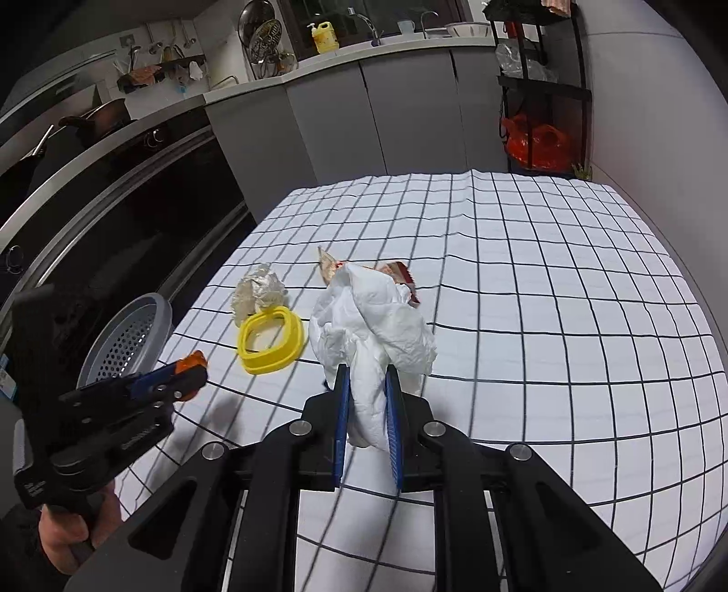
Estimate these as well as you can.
For this image, determine the depth of the crumpled white tissue at pixel x=373, y=324. Report lengths in cm. Digits only.
12.1
Which one is deeper in the image, the point at x=429, y=469 or the point at x=196, y=101?
point at x=196, y=101
Tell me whether the point at x=511, y=146 is closer to the camera than the point at x=406, y=183. Answer yes or no.
no
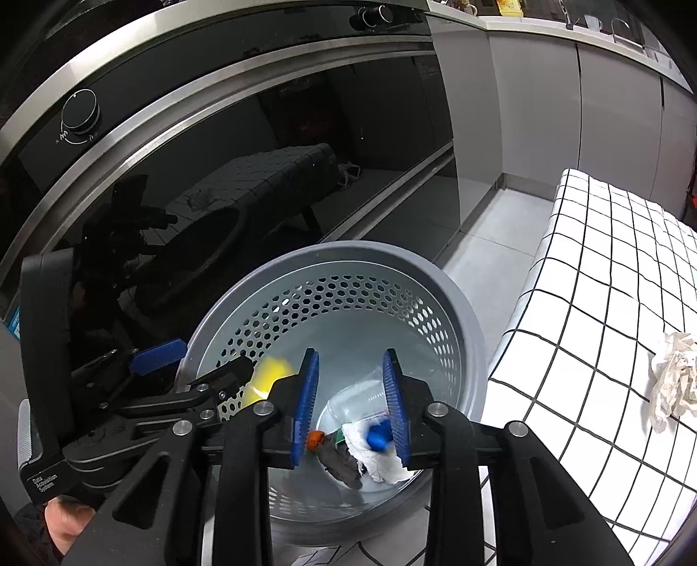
For this image, determine the depth of the point at x=496, y=297. Report lengths in cm. Digits only.
68.8
Which one is deeper in the image, the point at x=136, y=419 or the point at x=210, y=97?
point at x=210, y=97
Tell me whether the point at x=151, y=224 is closer to the camera than the point at x=224, y=186. Answer yes or no.
yes
